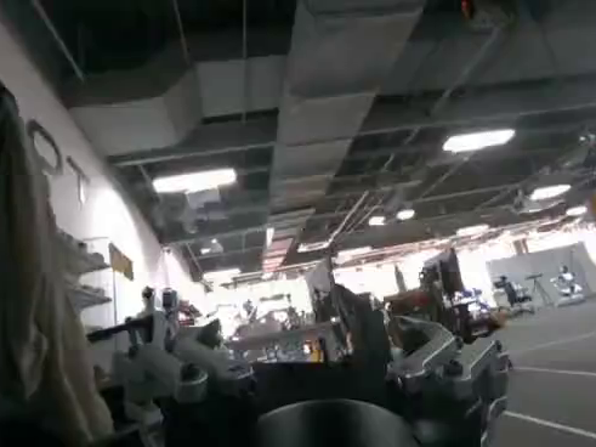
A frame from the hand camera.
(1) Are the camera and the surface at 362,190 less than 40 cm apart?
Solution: no
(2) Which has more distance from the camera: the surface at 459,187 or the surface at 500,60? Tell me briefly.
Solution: Looks like the surface at 459,187.
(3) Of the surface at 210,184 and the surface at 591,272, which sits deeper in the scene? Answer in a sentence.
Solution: That's the surface at 591,272.
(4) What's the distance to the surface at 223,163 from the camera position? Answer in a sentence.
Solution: It's roughly 75.2 cm from the lens.
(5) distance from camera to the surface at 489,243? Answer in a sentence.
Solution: I'd say 92.9 cm.
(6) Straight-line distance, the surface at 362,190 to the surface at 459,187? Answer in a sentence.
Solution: My estimate is 22.6 cm.
